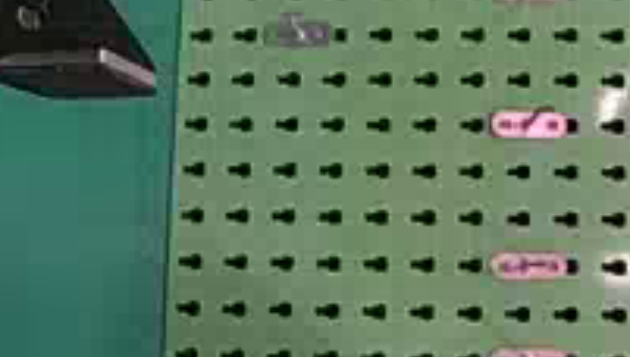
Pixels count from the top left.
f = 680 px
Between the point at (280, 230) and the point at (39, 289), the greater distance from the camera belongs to the point at (280, 230).
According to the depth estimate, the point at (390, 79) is 77.2 cm from the camera.
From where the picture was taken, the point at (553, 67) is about 70.1 cm away.
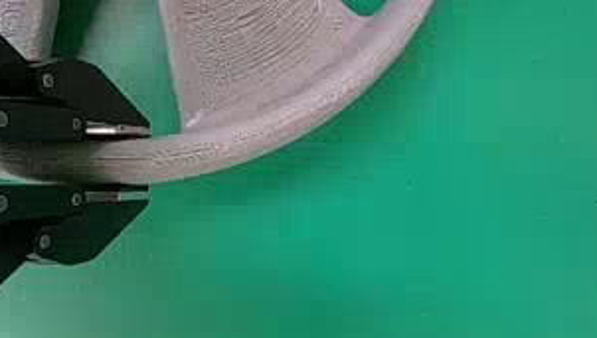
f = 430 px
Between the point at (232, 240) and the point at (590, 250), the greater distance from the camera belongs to the point at (590, 250).
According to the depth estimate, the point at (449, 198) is 25.8 cm from the camera.
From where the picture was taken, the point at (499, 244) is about 26.9 cm away.
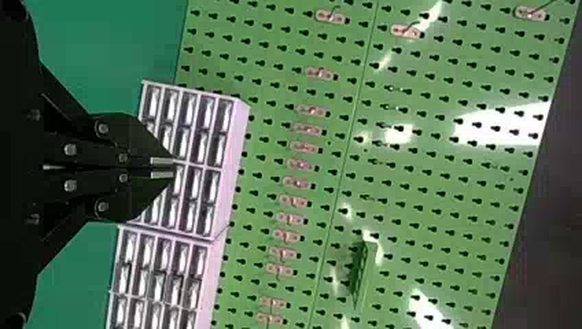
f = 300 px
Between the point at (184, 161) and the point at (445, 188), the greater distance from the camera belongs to the point at (445, 188).
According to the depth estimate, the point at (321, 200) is 80.9 cm from the camera.
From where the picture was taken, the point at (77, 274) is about 58.6 cm away.
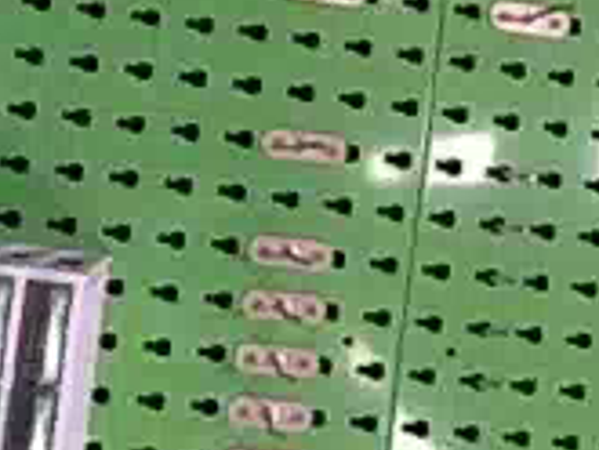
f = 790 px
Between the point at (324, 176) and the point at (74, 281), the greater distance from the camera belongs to the point at (324, 176).
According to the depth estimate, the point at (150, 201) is 71.0 cm from the camera.
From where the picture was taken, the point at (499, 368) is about 76.0 cm away.
